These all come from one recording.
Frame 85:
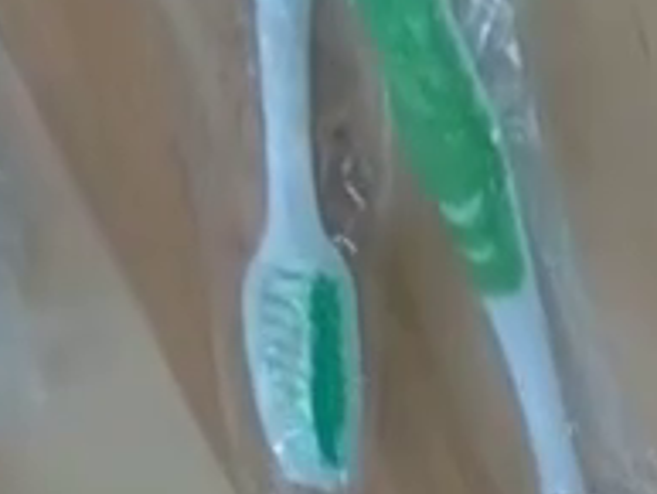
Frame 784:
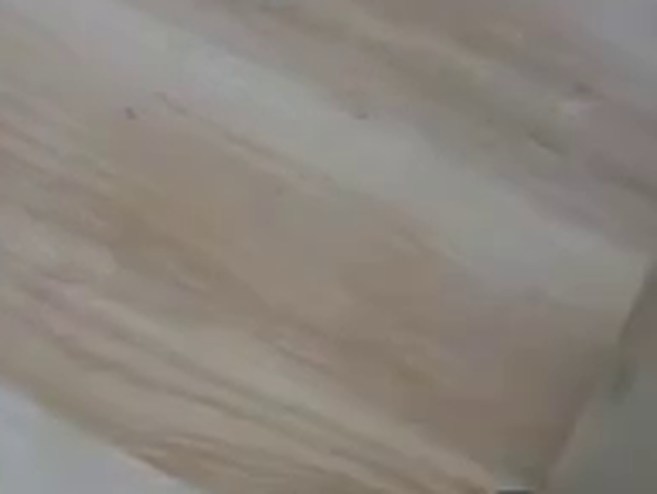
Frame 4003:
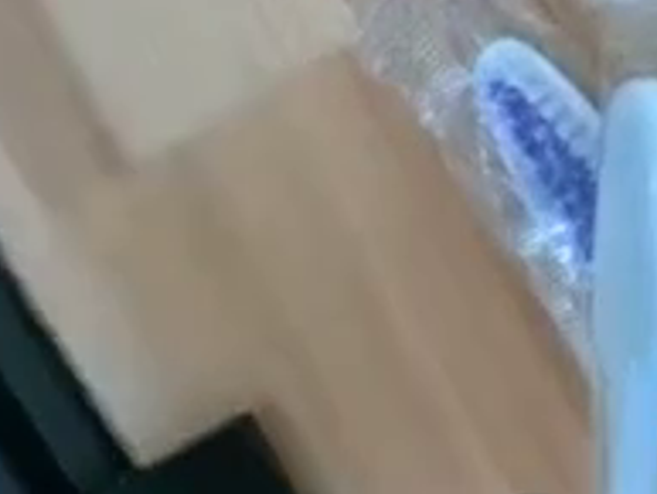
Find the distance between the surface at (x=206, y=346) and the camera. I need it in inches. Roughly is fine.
6 inches

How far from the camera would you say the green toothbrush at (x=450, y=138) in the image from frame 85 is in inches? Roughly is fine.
5 inches

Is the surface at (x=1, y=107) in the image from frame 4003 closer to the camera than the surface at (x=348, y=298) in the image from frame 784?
no

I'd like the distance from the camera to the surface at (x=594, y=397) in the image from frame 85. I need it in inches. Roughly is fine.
6 inches

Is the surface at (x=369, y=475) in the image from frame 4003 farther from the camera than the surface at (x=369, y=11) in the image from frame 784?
yes

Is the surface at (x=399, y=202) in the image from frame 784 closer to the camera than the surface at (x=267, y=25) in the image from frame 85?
yes

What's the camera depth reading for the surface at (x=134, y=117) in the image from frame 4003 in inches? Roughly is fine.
6 inches

